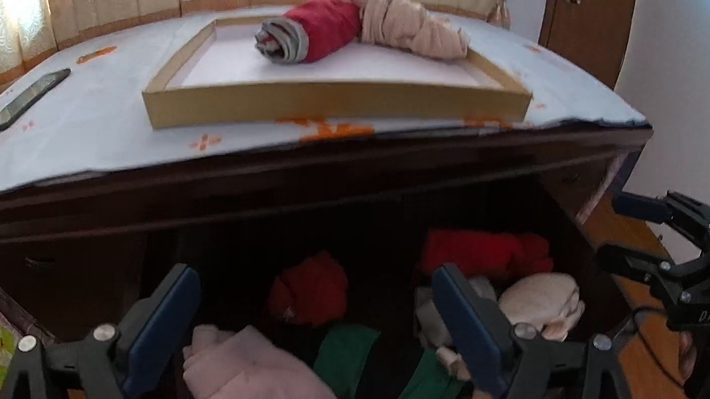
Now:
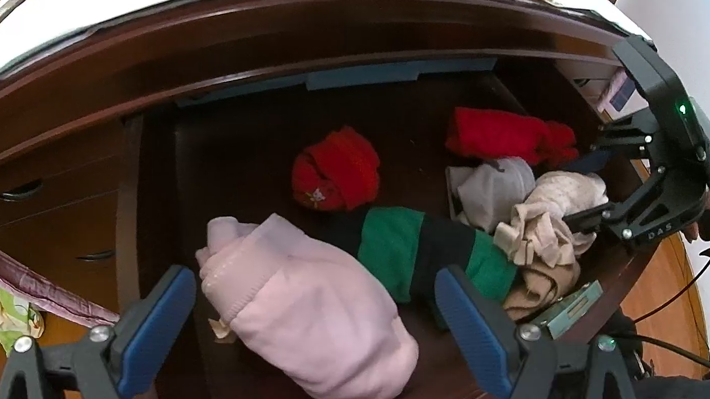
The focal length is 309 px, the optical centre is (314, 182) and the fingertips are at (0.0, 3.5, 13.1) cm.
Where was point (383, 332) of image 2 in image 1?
out of view
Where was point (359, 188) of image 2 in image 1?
[326, 308]
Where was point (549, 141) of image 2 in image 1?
[519, 256]
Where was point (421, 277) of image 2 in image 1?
[366, 387]
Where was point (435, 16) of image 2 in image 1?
[391, 167]
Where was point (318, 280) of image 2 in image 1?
[272, 383]
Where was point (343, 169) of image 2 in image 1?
[313, 292]
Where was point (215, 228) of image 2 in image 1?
[199, 333]
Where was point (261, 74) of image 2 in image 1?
[240, 216]
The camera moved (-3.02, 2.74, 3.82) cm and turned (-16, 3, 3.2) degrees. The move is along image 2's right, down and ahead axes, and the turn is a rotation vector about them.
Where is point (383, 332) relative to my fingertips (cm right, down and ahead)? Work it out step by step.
Same point in image 1: out of view, so can't triangulate
Estimated depth: about 14.2 cm
Right of the camera: about 3.5 cm
Down from the camera: about 7.7 cm
From the fingertips = (right, down, depth) - fingertips = (3.5, 7.7, 14.2) - (0.0, 3.5, 13.1) = (3.5, 4.2, 1.1) cm
Between the fingers? no
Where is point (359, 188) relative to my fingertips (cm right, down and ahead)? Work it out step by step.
Same point in image 1: (326, 308)
Lens distortion: small
Without the rotation = (326, 308) rotated by (16, -3, -3.2) degrees = (314, 215)
Shift in x = 314 - 359 = -45 px
Pixels from centre = 314 - 314 = 0 px
Depth = (focal length * move right - pixels from centre * move ahead) / shift = (309 * (-3.02) - 0 * 3.82) / (-45) = (-933.18 - 0) / (-45) = -933.18 / (-45) = 20.7 cm
Right of the camera = (x - centre x) * depth / focal length = (359 - 314) * 20.7 / 309 = 3.0 cm
Down from the camera = (y - centre y) * depth / focal length = (188 - 182) * 20.7 / 309 = 0.4 cm
From the fingertips = (right, down, depth) - fingertips = (3.0, 0.4, 20.7) - (0.0, 3.5, 13.1) = (3.0, -3.1, 7.6) cm
Between the fingers? no
